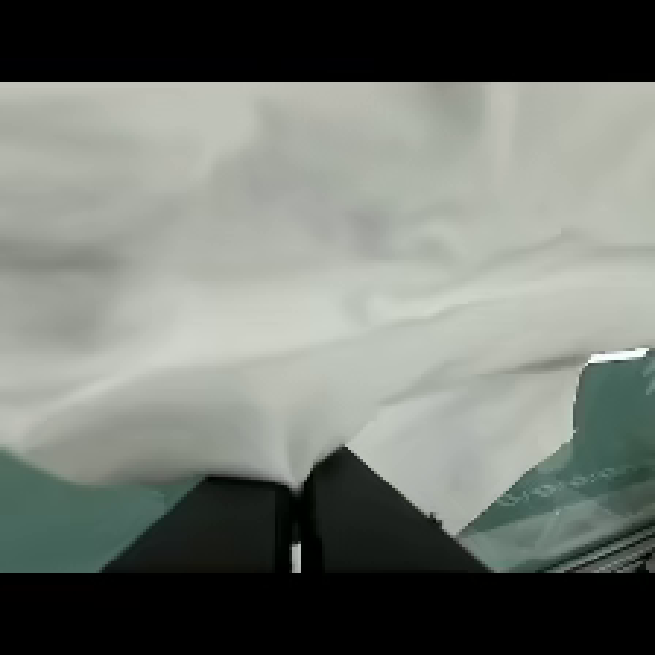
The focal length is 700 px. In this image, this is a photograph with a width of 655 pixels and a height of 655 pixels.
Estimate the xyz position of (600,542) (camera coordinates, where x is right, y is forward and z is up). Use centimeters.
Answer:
(20.4, 48.6, -14.1)

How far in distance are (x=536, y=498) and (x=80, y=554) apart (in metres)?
0.264

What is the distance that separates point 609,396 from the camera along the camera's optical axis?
0.372 metres

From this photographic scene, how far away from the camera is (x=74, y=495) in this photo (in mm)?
193

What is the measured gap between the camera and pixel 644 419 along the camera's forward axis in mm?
418

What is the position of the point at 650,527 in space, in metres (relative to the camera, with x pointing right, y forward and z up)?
(0.255, 0.518, -0.140)

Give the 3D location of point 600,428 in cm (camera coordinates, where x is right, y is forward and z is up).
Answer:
(16.3, 38.7, -4.9)

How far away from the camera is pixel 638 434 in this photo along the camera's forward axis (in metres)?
0.424

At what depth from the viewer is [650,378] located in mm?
391

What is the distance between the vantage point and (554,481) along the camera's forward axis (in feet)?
1.270

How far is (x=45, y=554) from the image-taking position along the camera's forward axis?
0.648ft

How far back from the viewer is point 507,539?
0.391 meters

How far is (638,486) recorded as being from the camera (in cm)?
47.2
